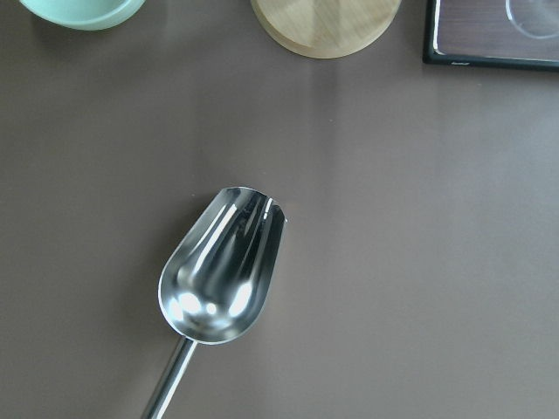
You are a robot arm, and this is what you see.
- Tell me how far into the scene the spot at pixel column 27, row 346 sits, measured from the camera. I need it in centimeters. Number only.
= 40.7
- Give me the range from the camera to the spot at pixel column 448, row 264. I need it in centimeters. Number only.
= 39.1
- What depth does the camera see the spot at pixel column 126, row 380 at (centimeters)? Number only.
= 40.5
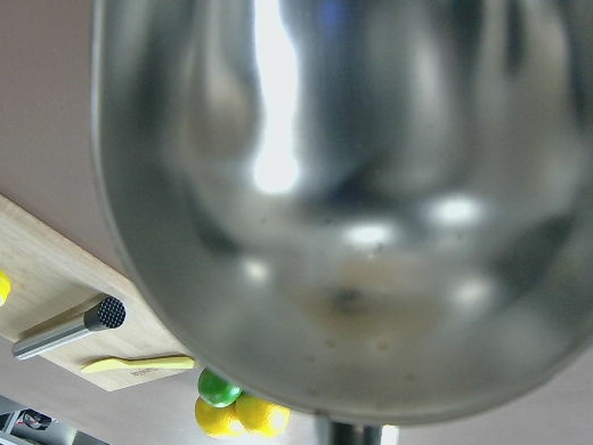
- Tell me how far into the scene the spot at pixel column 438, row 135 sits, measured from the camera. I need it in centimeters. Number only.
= 17.2
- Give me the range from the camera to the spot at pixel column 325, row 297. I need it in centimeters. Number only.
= 14.9
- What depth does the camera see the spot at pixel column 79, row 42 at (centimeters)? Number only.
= 34.5
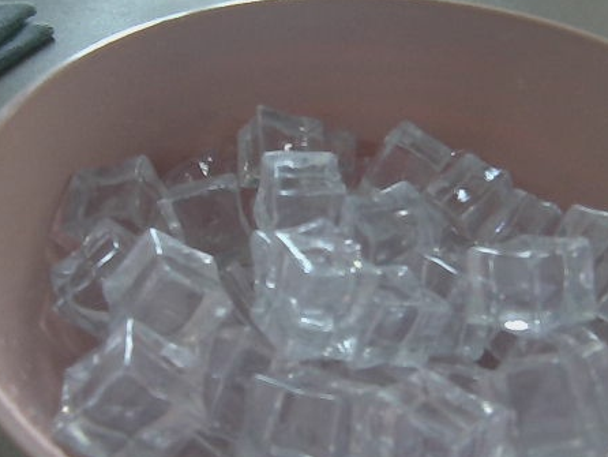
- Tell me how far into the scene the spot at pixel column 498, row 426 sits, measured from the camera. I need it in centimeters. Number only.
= 14.0
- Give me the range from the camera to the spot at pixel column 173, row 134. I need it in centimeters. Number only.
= 22.2
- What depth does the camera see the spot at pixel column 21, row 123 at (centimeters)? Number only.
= 16.9
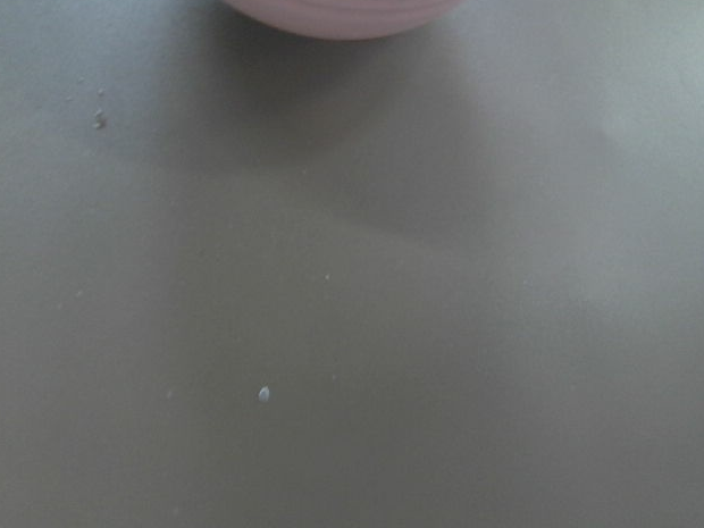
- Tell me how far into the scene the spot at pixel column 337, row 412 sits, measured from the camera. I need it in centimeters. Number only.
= 22.1
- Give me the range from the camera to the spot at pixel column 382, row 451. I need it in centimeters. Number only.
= 22.1
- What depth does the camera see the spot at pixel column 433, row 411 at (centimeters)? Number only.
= 22.9
